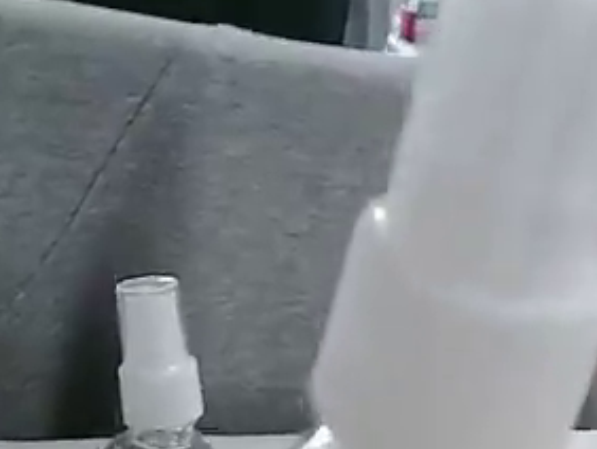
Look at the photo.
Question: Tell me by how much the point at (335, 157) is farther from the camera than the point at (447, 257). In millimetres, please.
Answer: 458

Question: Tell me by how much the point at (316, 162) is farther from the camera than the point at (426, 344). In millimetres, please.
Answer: 452

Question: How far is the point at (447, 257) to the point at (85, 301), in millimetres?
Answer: 511

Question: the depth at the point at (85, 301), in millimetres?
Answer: 570

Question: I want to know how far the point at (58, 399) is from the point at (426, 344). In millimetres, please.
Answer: 547

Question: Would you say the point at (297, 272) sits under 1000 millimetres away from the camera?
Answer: yes

